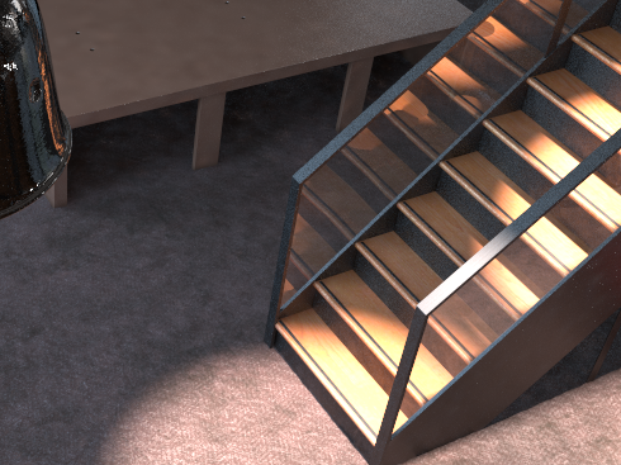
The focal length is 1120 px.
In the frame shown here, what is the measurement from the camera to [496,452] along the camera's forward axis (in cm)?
660

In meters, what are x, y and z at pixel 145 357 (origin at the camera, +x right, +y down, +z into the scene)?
(-1.00, 0.76, 6.74)

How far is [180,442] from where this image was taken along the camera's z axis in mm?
6284

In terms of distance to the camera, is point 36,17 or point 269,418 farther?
point 269,418

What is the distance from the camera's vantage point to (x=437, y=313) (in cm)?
564

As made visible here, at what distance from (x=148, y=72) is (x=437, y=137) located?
7.41 ft

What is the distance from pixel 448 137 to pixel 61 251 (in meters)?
2.62

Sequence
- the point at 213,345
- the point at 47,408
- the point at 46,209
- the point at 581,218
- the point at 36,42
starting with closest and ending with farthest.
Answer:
the point at 36,42 → the point at 581,218 → the point at 47,408 → the point at 213,345 → the point at 46,209

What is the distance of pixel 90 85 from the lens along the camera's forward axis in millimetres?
7631

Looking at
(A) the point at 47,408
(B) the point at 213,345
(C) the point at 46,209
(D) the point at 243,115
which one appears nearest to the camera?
(A) the point at 47,408

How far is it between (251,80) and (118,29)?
42.4 inches

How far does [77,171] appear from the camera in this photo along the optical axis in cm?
807

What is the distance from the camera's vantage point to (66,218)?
7.65 meters

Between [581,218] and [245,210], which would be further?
[245,210]

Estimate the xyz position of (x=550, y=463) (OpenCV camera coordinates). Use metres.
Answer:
(1.39, 1.34, 6.61)

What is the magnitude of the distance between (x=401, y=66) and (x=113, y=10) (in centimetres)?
264

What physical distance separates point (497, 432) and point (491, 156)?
5.38ft

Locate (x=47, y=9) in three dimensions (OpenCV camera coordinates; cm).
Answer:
(-195, -165, 833)

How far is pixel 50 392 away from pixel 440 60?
9.46 feet

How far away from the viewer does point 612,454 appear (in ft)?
22.1

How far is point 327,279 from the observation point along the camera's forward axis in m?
6.90

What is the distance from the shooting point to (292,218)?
6.35 metres

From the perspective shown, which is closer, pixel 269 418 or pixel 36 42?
pixel 36 42
